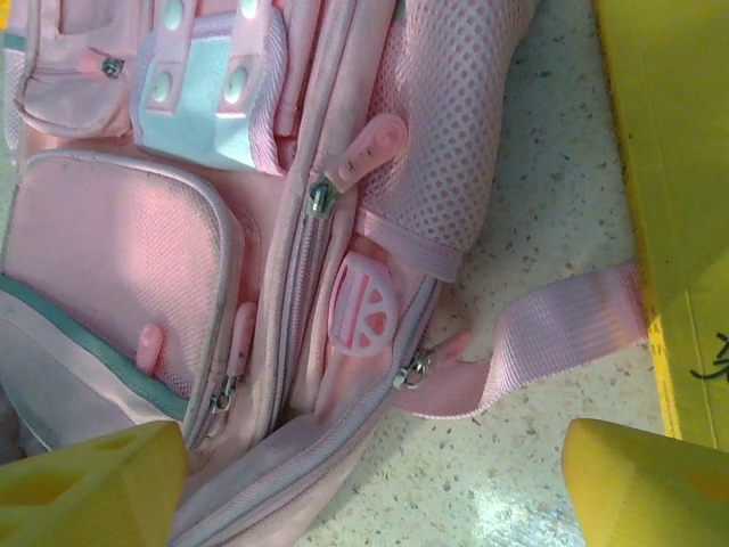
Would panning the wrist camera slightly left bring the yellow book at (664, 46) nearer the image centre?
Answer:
No.
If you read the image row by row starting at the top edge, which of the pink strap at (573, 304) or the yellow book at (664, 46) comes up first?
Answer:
The yellow book.
